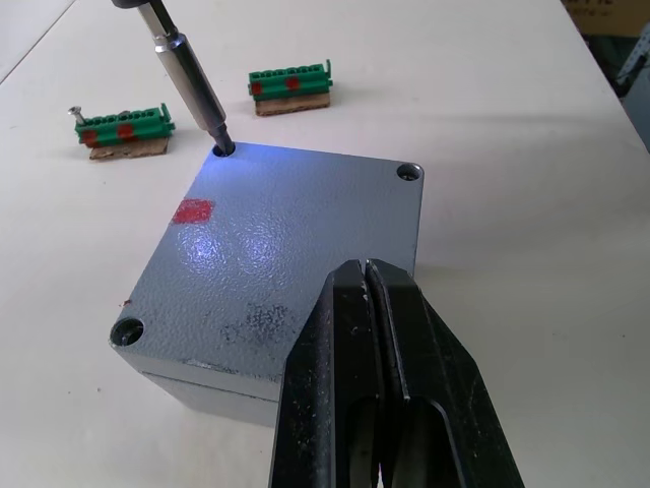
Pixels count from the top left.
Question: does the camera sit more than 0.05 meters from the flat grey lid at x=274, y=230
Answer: Yes

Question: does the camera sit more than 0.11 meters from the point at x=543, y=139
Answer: Yes

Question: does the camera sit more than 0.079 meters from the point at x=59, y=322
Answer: Yes

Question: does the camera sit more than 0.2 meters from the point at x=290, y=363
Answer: No

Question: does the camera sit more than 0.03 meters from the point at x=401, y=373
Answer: Yes

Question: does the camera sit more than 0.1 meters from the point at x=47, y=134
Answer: Yes

